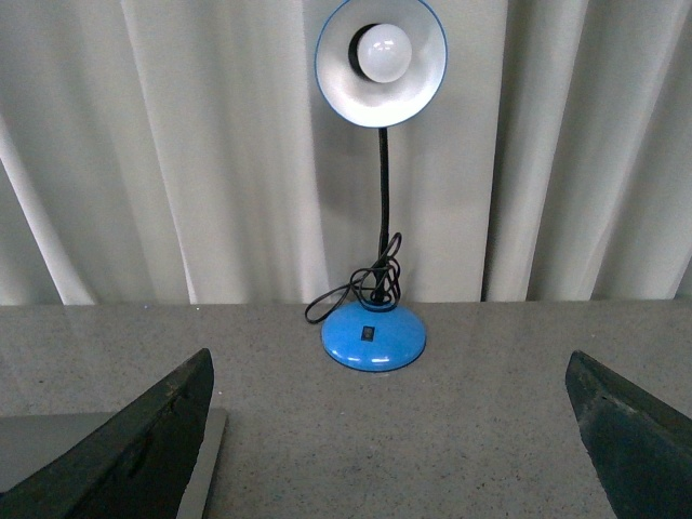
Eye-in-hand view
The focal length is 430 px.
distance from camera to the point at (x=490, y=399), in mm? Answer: ~482mm.
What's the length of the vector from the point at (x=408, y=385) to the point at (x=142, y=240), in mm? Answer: ~447mm.
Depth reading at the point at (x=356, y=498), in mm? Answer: ~383mm.
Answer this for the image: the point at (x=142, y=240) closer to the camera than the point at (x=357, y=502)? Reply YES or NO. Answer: NO.
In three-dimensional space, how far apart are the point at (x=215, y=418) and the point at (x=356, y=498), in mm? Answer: ~167mm.
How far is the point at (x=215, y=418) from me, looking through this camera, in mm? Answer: ~449mm.
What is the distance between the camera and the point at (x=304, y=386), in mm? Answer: ~502mm.
